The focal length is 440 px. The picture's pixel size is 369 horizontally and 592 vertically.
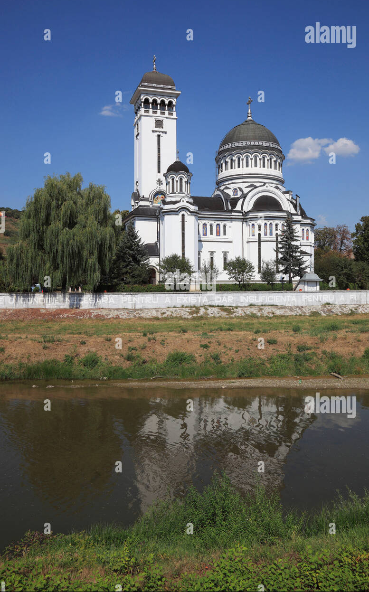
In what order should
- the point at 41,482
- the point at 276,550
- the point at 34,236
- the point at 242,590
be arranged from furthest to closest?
the point at 34,236 > the point at 41,482 > the point at 276,550 > the point at 242,590

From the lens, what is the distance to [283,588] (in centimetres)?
483

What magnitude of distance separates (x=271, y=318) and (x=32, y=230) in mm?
18836

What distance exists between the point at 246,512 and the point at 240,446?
406 centimetres

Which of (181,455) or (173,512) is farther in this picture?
(181,455)

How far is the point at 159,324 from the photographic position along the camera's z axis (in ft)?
90.6

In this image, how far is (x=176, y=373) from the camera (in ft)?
64.5

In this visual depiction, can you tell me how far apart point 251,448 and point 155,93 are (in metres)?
53.6

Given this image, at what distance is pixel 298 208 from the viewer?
56531 millimetres

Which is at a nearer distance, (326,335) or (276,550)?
(276,550)

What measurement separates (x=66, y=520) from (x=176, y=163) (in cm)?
4754

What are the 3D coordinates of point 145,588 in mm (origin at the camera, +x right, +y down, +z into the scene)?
(-443, 3330, 4924)

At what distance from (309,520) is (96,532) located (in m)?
3.46

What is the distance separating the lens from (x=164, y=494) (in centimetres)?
837

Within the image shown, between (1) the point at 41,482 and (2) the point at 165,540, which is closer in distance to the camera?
(2) the point at 165,540

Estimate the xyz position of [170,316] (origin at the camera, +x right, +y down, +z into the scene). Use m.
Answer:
(-1.03, 1.48, 31.64)

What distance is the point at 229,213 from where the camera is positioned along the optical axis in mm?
52911

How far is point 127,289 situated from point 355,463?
28.1 m

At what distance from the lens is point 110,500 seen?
8167mm

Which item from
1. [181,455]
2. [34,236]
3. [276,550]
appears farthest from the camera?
[34,236]

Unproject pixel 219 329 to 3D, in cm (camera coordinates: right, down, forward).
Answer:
(208, 197, 2580)

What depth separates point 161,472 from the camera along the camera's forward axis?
953 centimetres

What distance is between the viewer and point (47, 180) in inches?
1315
